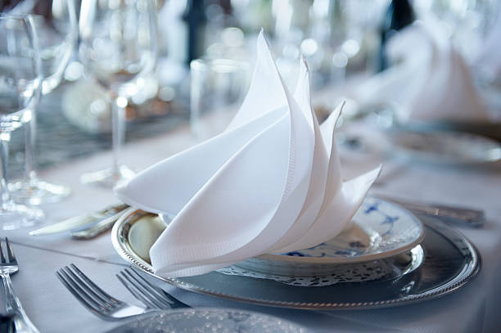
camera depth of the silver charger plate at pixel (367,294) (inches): 27.8
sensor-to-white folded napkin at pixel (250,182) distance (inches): 28.6
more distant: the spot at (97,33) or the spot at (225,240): spot at (97,33)
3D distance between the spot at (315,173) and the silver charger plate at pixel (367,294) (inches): 4.2
